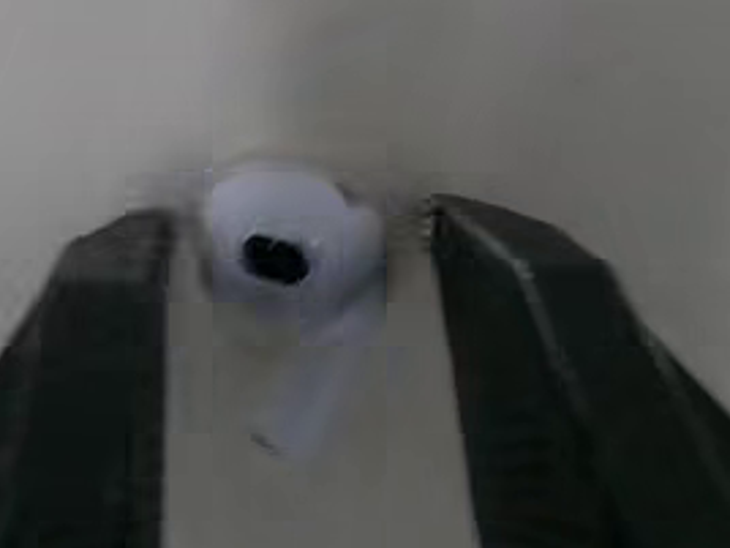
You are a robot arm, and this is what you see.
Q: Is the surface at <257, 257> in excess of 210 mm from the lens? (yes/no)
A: No.
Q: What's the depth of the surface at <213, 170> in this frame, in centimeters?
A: About 9.7 cm.
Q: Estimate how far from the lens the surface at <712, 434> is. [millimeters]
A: Maybe 71 mm.
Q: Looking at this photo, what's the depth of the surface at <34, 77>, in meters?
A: Its depth is about 0.092 m.
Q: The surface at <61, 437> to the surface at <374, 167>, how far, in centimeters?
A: I get 4.2 cm.
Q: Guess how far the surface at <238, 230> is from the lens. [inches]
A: It's 3.7 in away.
